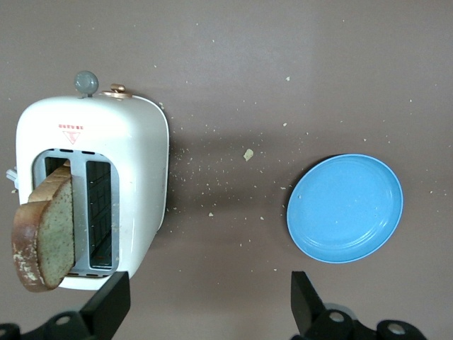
which one's actually smaller, the bread slice or the blue plate at <345, 207>?
A. the blue plate
B. the bread slice
Answer: B. the bread slice
Which way in the image, up or down, should the robot move the bread slice to put it at the toaster?
A. down
B. up
Answer: B. up
On the image's horizontal axis, does the toaster fall left or right of the blue plate at <345, 207>?
A. left
B. right
Answer: A. left
Select right or left: which side of the blue plate at <345, 207> is the bread slice on in the image?
A. left
B. right
Answer: A. left
